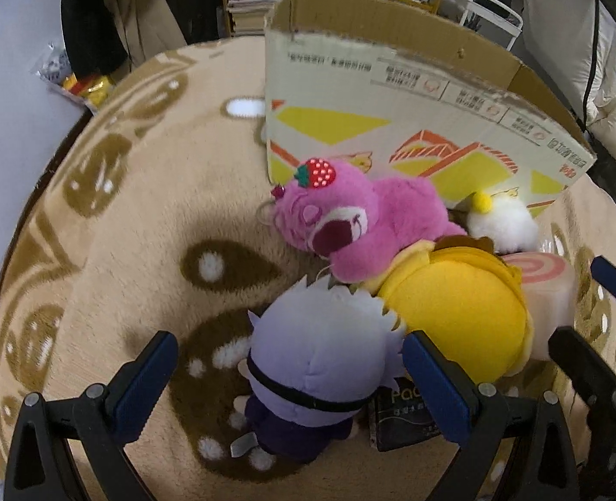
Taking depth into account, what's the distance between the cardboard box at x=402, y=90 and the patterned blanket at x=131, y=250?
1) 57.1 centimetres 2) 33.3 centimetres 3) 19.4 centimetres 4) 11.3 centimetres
3

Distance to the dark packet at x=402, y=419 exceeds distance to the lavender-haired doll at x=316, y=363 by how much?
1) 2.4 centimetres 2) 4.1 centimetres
1

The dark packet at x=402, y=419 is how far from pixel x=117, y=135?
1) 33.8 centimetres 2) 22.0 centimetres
1

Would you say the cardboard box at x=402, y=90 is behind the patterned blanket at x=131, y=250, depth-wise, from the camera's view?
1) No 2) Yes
1

